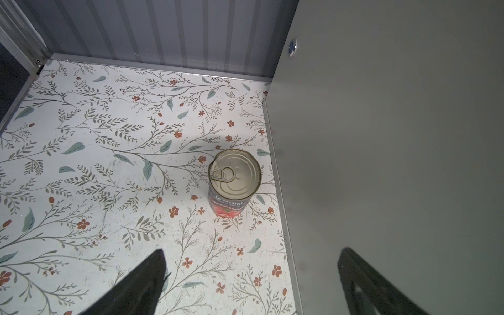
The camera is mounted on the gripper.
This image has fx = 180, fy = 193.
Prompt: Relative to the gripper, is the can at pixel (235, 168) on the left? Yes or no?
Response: yes

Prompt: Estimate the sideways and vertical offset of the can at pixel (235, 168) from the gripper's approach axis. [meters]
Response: The gripper should go 0.021 meters left and 0.037 meters down.

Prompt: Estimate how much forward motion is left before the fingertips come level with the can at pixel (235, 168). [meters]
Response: Something like 0.155 meters.

